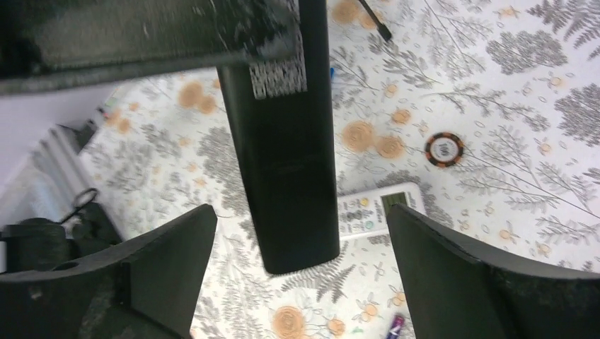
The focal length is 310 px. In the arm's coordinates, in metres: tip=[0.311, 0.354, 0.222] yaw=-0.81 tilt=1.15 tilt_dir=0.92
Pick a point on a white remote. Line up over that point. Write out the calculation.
White remote: at (363, 207)
Going straight down, the gripper lands at: (301, 210)
Offset right in the picture ~ -0.001 m
Offset up in the picture ~ 0.024 m
Picture right, in the arm's axes = (cos(yaw), sin(yaw)) = (cos(-0.81), sin(-0.81)) = (0.689, -0.724)
Picture up, in the arm's axes = (-sin(yaw), cos(yaw)) = (0.724, 0.689)
Move = offset right * picture right + offset up * picture up = -0.001 * (0.689, -0.724) + 0.024 * (0.724, 0.689) = (0.017, 0.017) m
Goal = tip + move = (0.311, 0.354) + (0.017, 0.017) = (0.328, 0.371) m
Distance to move = sqrt(0.017**2 + 0.017**2) = 0.024 m
Lined up before the move (within 0.02 m)? 0.024 >= 0.02, so no
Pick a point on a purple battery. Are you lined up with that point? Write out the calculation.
Purple battery: at (398, 319)
Going straight down, the gripper lands at: (301, 210)
Offset right in the picture ~ 0.028 m
Offset up in the picture ~ -0.091 m
Picture right, in the arm's axes = (cos(yaw), sin(yaw)) = (cos(-0.81), sin(-0.81)) = (0.689, -0.724)
Picture up, in the arm's axes = (-sin(yaw), cos(yaw)) = (0.724, 0.689)
Move = offset right * picture right + offset up * picture up = 0.028 * (0.689, -0.724) + (-0.091) * (0.724, 0.689) = (-0.047, -0.083) m
Goal = tip + move = (0.311, 0.354) + (-0.047, -0.083) = (0.264, 0.271) m
Distance to move = sqrt((-0.047)**2 + (-0.083)**2) = 0.095 m
Lined up (within 0.02 m)? 0.095 >= 0.02, so no
